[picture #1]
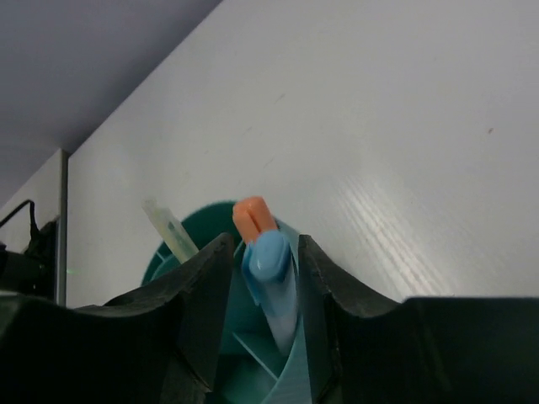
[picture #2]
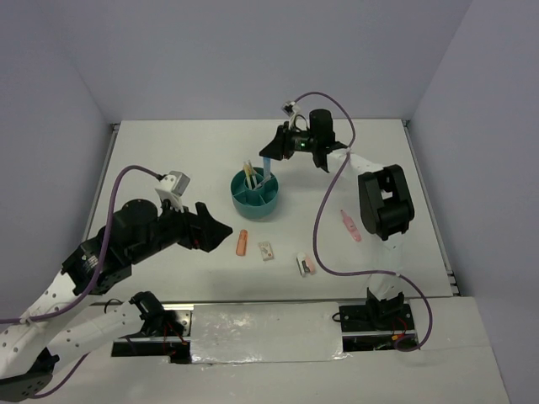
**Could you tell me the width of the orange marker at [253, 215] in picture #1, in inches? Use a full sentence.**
The span of the orange marker at [253, 215] in picture #1 from edge to edge is 0.9 inches.

